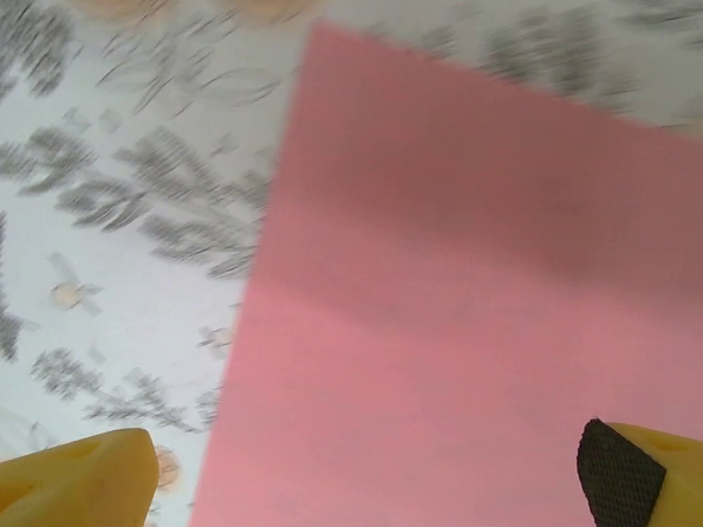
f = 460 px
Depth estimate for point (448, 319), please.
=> 13.7 centimeters
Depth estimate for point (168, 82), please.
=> 13.0 centimeters
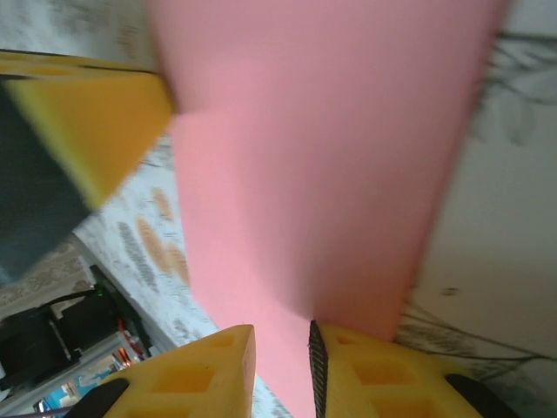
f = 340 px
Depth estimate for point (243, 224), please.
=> 10.8 centimeters
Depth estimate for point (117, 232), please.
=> 27.6 centimeters
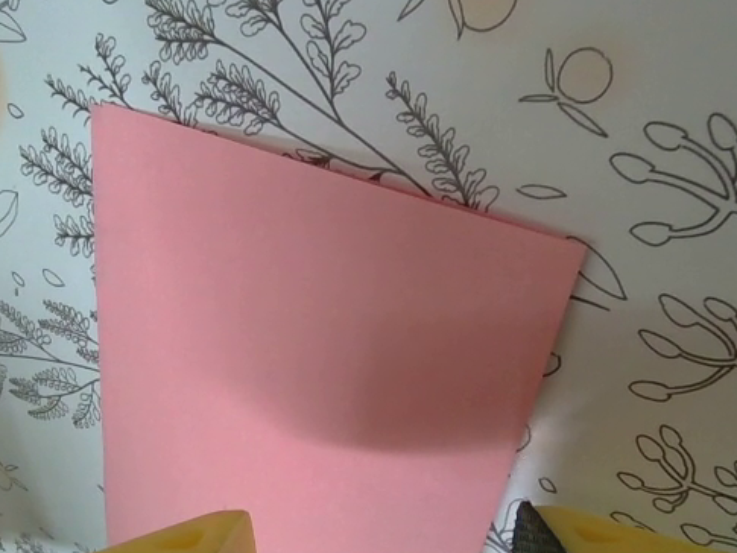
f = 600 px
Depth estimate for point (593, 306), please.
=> 8.5 centimeters
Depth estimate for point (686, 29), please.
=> 7.1 centimeters
